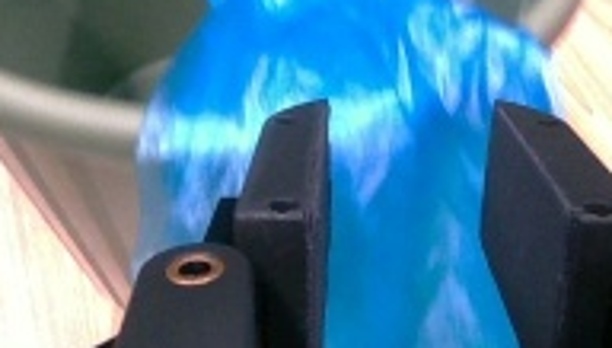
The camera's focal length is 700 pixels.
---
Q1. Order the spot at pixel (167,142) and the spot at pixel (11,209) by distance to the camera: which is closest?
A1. spot at pixel (167,142)

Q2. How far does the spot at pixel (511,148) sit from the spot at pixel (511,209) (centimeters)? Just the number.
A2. 0.8

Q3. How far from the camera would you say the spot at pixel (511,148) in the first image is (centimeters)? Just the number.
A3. 9.2

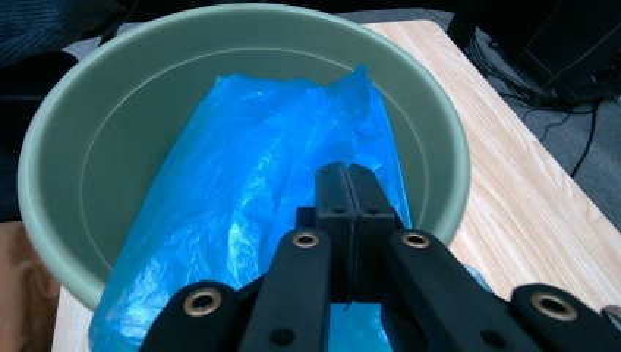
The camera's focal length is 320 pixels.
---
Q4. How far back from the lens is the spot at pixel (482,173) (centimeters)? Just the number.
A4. 41.1

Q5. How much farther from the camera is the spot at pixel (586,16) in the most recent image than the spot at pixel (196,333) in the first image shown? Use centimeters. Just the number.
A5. 109.7

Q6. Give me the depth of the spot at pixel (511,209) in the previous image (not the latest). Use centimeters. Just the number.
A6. 9.2

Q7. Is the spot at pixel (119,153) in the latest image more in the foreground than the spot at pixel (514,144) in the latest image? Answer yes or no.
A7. yes

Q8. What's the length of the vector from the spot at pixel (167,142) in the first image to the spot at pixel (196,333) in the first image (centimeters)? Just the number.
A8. 6.2

